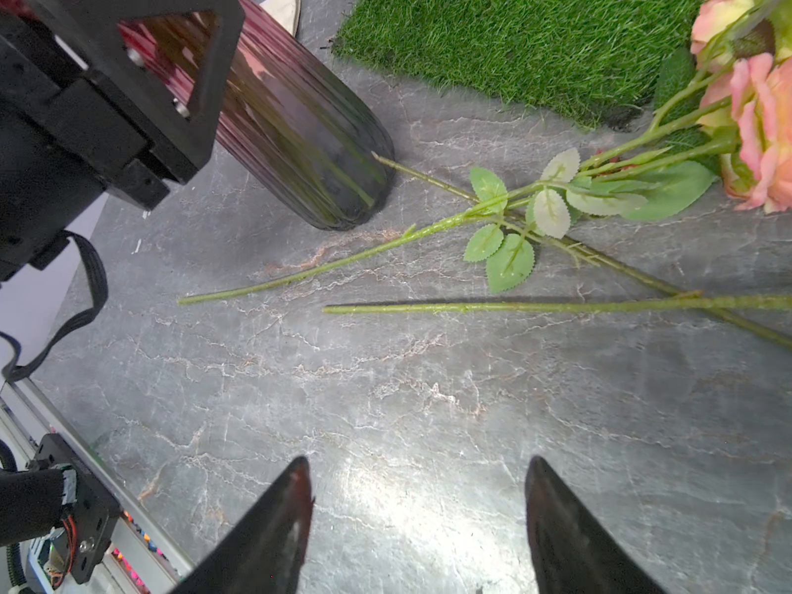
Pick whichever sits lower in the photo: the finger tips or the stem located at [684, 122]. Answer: the finger tips
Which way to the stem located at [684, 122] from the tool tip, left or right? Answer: right
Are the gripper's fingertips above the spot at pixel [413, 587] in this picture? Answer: yes
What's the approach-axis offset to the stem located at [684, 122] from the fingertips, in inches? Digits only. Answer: 5.2
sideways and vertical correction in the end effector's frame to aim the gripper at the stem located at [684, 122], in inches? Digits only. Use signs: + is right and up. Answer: [5.5, 3.3]
